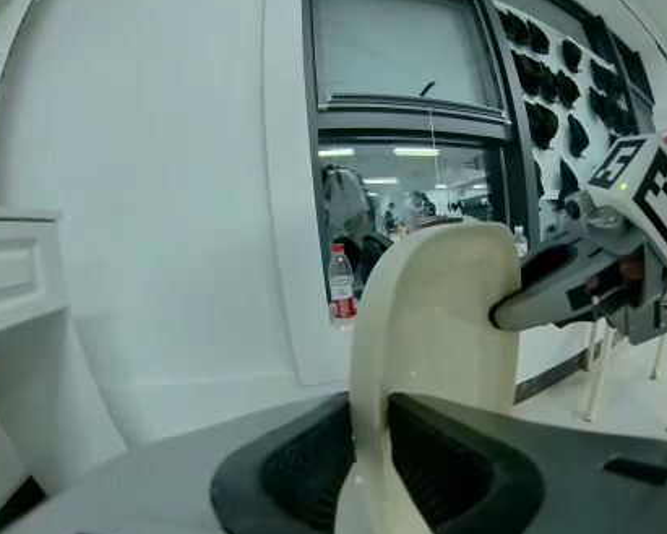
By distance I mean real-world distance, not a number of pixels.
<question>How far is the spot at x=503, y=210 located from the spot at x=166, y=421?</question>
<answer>150.3 cm.</answer>
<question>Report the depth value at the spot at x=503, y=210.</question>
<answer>98.2 cm.</answer>
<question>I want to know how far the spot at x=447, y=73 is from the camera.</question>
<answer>84.6 cm.</answer>
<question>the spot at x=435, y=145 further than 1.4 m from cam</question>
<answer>No.</answer>
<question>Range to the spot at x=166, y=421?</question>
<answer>53.3 cm.</answer>
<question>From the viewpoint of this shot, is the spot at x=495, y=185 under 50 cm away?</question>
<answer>No.</answer>
